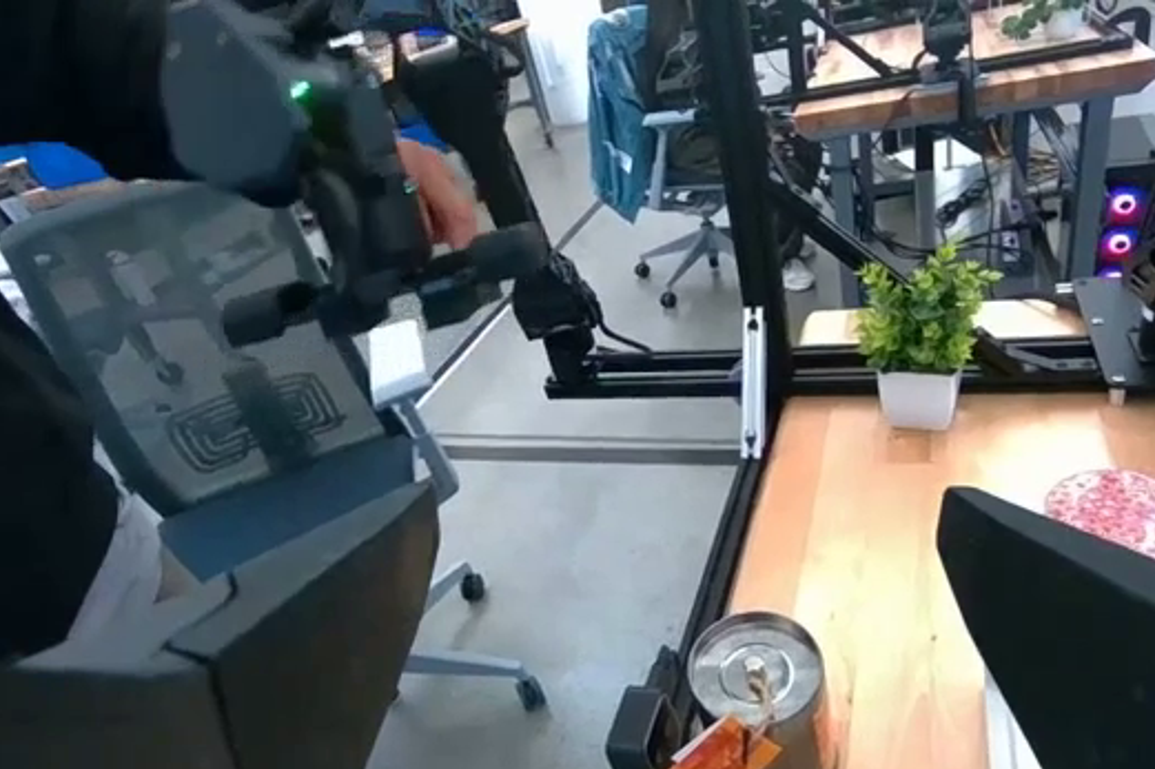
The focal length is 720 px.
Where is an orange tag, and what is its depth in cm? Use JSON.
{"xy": [717, 763], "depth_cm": 37.0}
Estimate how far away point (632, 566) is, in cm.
179.2
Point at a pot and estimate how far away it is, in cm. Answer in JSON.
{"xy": [914, 397], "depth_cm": 65.1}
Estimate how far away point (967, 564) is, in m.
0.100
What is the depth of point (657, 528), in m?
1.891
